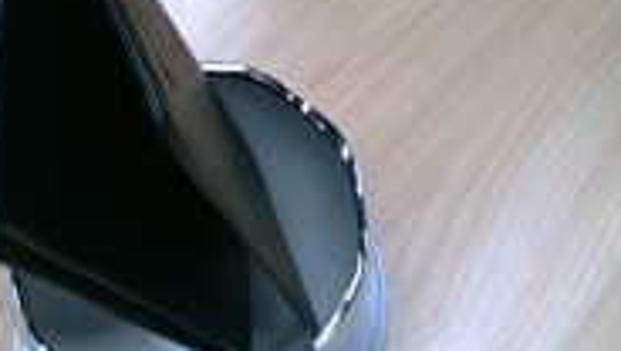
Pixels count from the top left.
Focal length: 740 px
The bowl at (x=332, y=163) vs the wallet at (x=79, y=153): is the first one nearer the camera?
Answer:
No.
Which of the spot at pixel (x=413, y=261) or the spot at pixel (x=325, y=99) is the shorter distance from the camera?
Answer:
The spot at pixel (x=413, y=261), by the look of it.
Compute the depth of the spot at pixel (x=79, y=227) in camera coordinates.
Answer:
Somewhere near 6 in.
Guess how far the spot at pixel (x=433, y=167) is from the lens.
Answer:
Its depth is about 14 in.
